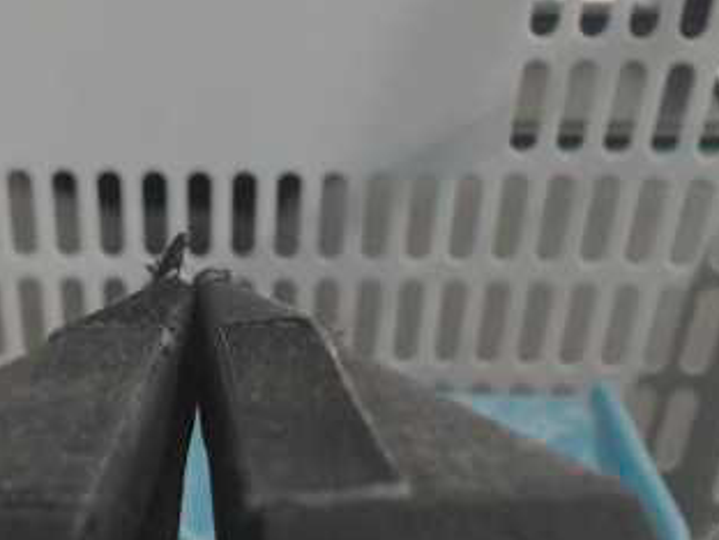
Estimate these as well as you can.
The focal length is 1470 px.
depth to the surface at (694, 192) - 55.0 cm.
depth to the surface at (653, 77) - 52.0 cm.
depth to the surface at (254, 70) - 50.3 cm.
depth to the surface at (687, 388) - 58.0 cm.
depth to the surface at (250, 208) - 54.6 cm.
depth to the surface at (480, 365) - 57.5 cm.
